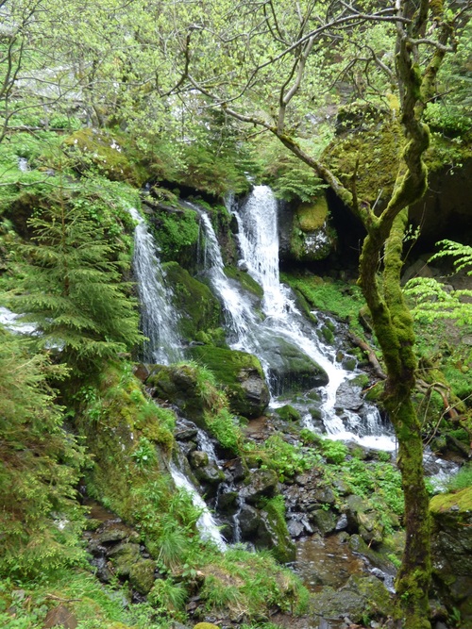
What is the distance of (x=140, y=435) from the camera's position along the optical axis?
5.01 meters

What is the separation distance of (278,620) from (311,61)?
56.4ft

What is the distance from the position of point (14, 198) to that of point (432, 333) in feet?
41.3

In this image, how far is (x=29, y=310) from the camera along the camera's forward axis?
5195 mm

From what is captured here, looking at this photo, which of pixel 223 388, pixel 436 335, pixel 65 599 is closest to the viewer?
pixel 65 599

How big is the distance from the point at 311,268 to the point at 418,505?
14091 millimetres

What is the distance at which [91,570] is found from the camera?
3.70 metres

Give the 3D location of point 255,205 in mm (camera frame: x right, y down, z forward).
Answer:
(781, -4420, 16453)

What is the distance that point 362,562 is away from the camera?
6203mm

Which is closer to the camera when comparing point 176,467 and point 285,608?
point 285,608

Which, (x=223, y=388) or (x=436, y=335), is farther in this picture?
(x=436, y=335)

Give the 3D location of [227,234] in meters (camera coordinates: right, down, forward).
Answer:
(-0.30, -2.96, 15.05)

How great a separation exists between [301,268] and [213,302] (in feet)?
20.4

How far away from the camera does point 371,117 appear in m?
14.2

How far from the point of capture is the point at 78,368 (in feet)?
17.5

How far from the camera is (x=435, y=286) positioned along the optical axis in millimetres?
6395

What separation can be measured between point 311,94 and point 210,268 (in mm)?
7764

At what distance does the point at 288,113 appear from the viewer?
52.6 feet

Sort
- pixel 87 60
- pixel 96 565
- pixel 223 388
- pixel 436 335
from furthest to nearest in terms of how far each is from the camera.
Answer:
pixel 436 335 > pixel 87 60 > pixel 223 388 > pixel 96 565

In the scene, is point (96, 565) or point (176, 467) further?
point (176, 467)

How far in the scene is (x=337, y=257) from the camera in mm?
17547

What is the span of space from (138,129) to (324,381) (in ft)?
28.0

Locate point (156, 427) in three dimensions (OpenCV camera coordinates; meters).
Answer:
(-1.03, 1.46, 5.25)
